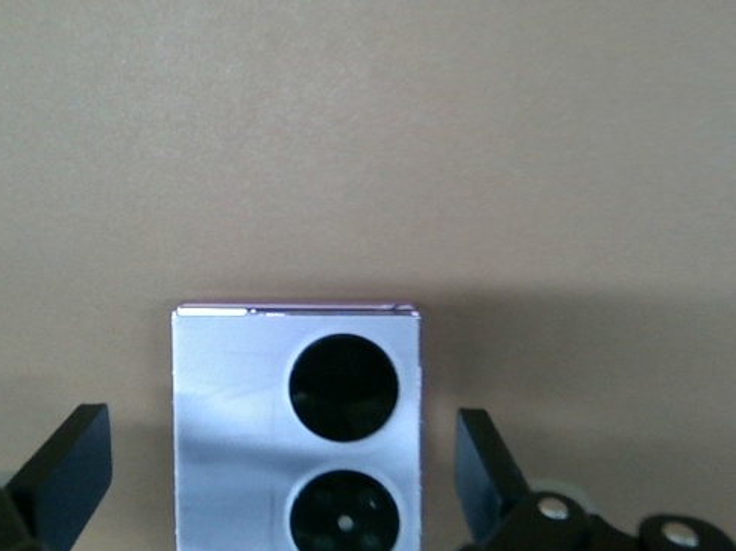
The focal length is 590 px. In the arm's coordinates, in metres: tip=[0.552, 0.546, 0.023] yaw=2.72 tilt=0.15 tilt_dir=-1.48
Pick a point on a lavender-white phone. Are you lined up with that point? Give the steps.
Lavender-white phone: pixel (235, 434)
Where the gripper would land: (292, 411)
Gap right in the image ≈ -0.017 m
Gap up in the image ≈ -0.006 m
Image right, in the arm's axes = (cos(yaw), sin(yaw)) = (cos(2.72), sin(2.72)) = (-0.912, 0.409)
Image up, in the arm's axes = (-sin(yaw), cos(yaw)) = (-0.409, -0.912)
Move = gap right × image right + gap up × image up = -0.017 × (-0.912, 0.409) + (-0.006) × (-0.409, -0.912) = (0.018, -0.001) m
New position = tip + move = (0.552, 0.546) + (0.018, -0.001) = (0.570, 0.545) m
Distance to move = √(0.018² + (-0.001)²) = 0.018 m
Lined up (within 0.02 m)? 0.018 < 0.02, so yes
